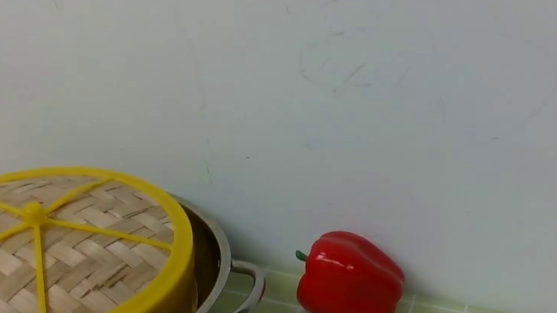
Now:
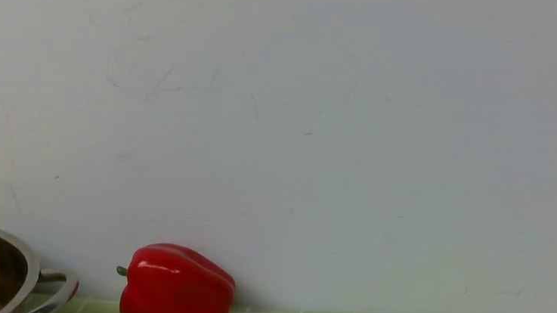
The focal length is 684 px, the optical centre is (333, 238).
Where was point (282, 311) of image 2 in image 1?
[447, 304]
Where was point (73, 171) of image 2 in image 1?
[261, 153]
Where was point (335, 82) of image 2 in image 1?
[533, 90]
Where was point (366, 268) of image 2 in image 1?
[540, 273]
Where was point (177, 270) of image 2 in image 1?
[350, 266]
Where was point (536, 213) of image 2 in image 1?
out of view
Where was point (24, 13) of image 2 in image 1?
[225, 4]
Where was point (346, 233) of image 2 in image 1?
[523, 239]
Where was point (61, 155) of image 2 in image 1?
[251, 138]
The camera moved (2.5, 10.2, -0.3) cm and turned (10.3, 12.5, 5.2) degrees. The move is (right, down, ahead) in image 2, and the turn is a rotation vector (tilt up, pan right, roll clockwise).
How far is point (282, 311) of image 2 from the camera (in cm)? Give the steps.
Match in image 1: (447, 304)
Lens distortion: small
Without the rotation = (447, 304) rotated by (-10.3, -12.5, -5.2) degrees = (309, 426)
Parallax in y = 426 − 311 = 115 px
Pixels from centre = 426 − 238 = 188 px
Depth = (focal length × move down − pixels from centre × move ahead) ÷ parallax = (684 × 10.2 − 188 × (-0.3)) ÷ 115 = (6976.8 − (-56.4)) ÷ 115 = 7033.2 ÷ 115 = 61.2 cm
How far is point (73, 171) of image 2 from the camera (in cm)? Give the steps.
Match in image 1: (261, 153)
Lens distortion: small
Without the rotation = (261, 153) rotated by (-10.3, -12.5, -5.2) degrees = (102, 290)
Parallax in y = 290 − 171 = 119 px
Pixels from centre = 290 − 238 = 52 px
Depth = (focal length × move down − pixels from centre × move ahead) ÷ parallax = (684 × 10.2 − 52 × (-0.3)) ÷ 119 = (6976.8 − (-15.6)) ÷ 119 = 6992.4 ÷ 119 = 58.8 cm
